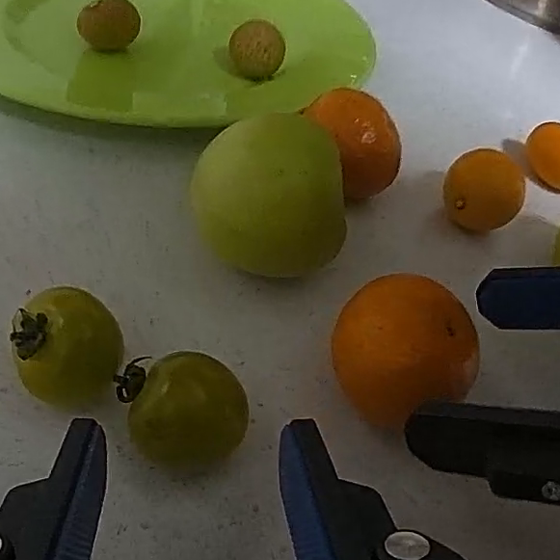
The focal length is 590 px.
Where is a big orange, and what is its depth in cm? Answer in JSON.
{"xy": [404, 349], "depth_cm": 13.5}
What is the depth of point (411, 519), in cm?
13.9
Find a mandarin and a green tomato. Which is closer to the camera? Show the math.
Mandarin: pixel (359, 142), depth ≈ 19.5 cm
Green tomato: pixel (187, 409), depth ≈ 13.1 cm
Comparison: 13.1 < 19.5
Closer: green tomato
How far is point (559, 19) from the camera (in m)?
0.41
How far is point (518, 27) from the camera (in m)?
0.40
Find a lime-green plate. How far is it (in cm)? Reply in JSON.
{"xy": [296, 16], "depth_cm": 30.2}
